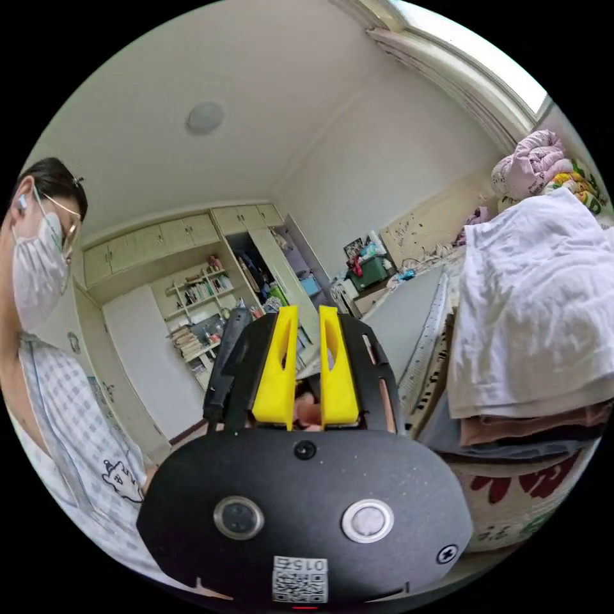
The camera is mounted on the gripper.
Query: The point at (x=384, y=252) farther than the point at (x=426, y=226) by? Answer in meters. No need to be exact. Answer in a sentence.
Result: The point at (x=384, y=252) is more remote from the camera than the point at (x=426, y=226) by 0.5 metres.
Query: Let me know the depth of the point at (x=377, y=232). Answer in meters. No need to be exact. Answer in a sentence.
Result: The z-distance from the camera to the point at (x=377, y=232) is 2.5 metres.
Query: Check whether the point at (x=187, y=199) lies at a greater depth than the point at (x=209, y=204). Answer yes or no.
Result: no
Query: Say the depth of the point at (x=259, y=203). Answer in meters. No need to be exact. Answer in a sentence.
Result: The picture puts the point at (x=259, y=203) at a depth of 3.3 metres.
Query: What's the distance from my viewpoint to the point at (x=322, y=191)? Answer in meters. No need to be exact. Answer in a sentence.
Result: The distance between the camera and the point at (x=322, y=191) comes out to 2.7 metres.
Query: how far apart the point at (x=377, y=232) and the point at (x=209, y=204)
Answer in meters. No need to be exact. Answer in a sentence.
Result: The distance separating the point at (x=377, y=232) and the point at (x=209, y=204) is roughly 2.9 metres.
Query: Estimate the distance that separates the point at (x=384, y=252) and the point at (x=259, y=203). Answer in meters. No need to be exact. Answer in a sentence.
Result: The point at (x=384, y=252) and the point at (x=259, y=203) sit about 2.7 metres from each other.
